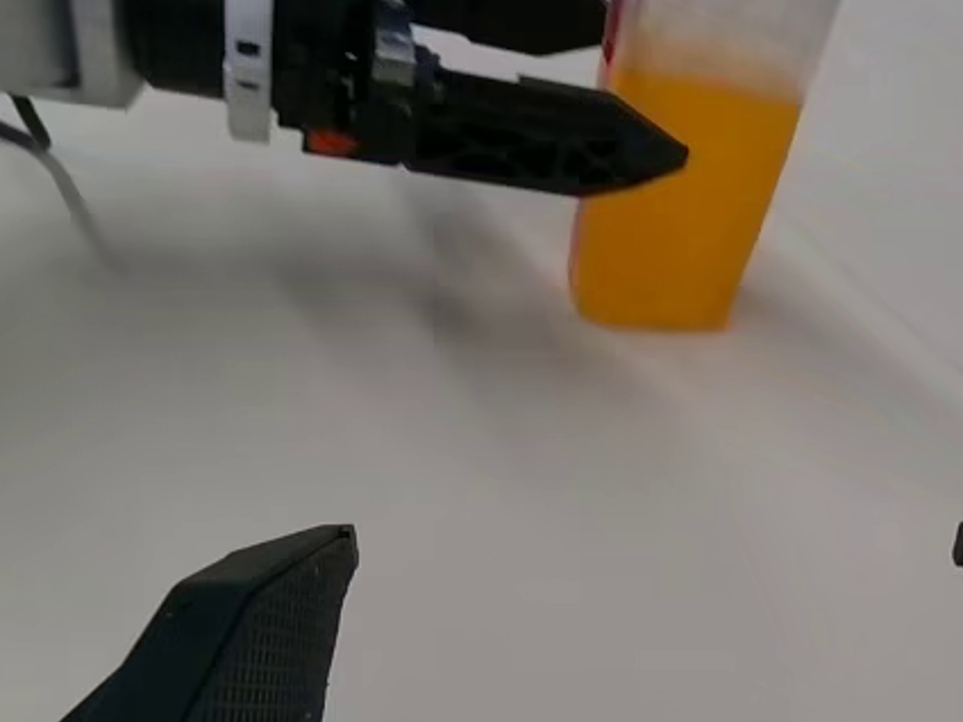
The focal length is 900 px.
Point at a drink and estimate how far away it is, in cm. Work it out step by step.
Pixel: (662, 250)
Edge pixels: (652, 328), (708, 75)
Span in pixels = sqrt((708 - 652)**2 + (328 - 75)**2) = 259 px
Physical span ~ 7.9 cm
Distance from the camera = focal length * physical span / span in pixels = 900 * 7.9 / 259 = 27.5 cm
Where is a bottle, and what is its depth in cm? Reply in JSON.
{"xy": [723, 12], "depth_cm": 23.0}
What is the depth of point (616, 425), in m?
0.261
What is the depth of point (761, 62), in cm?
23.9
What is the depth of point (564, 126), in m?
0.225
